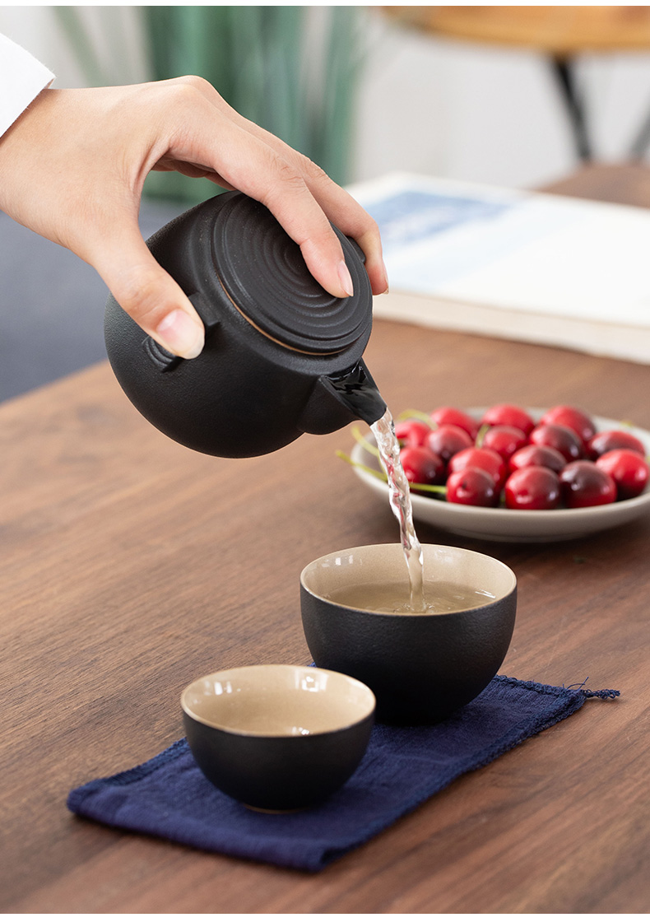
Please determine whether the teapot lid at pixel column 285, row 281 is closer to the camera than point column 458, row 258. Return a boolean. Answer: true
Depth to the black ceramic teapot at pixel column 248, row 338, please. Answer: about 60.5 centimeters
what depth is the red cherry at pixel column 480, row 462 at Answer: about 79.6 centimeters
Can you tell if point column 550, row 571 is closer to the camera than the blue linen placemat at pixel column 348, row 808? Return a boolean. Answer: false
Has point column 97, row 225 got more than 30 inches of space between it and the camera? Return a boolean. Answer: false
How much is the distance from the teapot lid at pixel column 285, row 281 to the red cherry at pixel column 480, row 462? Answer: about 21.1 centimeters
